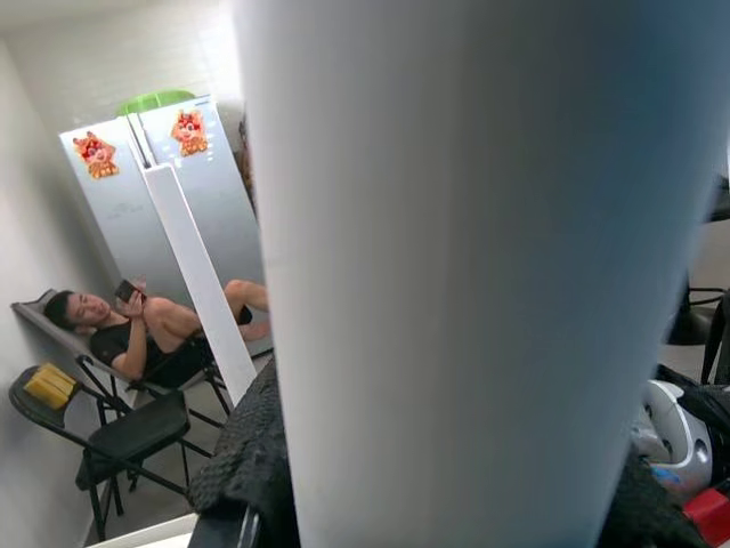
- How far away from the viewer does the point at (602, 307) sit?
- 0.050 meters
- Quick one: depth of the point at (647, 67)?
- 0.041 meters
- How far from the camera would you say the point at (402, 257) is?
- 0.047 meters
